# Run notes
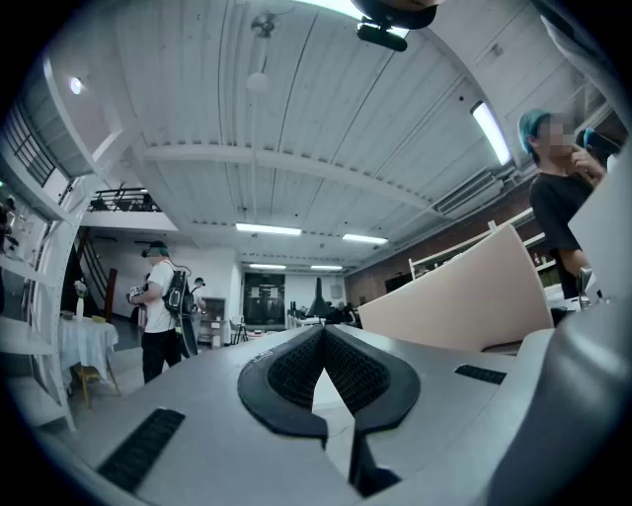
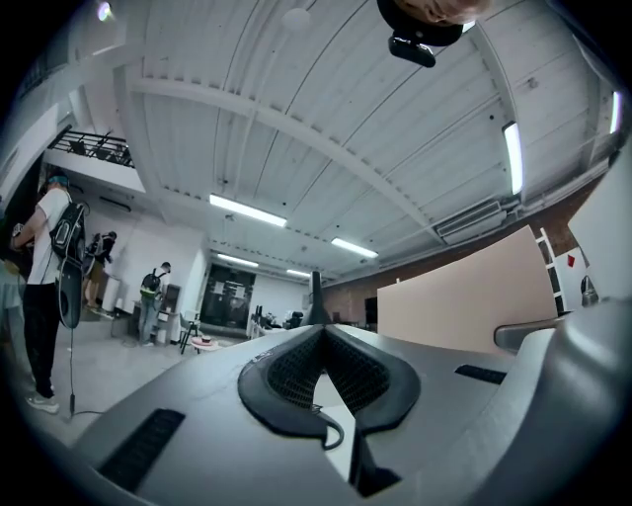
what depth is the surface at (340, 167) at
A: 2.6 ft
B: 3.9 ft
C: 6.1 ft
C
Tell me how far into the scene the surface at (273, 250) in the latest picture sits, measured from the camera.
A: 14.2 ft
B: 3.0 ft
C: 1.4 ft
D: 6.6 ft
A
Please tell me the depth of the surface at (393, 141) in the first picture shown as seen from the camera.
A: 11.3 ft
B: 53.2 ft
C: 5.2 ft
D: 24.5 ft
C
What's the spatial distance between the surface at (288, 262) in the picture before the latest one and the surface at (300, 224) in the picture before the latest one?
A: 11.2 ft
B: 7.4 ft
B
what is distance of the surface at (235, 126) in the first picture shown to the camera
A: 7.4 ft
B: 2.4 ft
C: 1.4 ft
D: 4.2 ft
D
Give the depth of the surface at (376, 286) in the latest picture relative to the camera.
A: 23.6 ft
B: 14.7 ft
B
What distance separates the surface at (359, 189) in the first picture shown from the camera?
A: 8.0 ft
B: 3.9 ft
A
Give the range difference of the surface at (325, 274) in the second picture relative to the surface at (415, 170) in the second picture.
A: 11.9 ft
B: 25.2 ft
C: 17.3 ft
A
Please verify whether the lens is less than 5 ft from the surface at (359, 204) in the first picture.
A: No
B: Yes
A
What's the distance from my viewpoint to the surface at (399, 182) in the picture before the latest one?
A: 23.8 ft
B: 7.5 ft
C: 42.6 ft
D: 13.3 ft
B
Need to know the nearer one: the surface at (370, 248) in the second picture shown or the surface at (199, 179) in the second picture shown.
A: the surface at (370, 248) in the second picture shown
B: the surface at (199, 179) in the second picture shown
B
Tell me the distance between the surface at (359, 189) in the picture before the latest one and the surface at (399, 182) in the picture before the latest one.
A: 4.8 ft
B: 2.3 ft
B
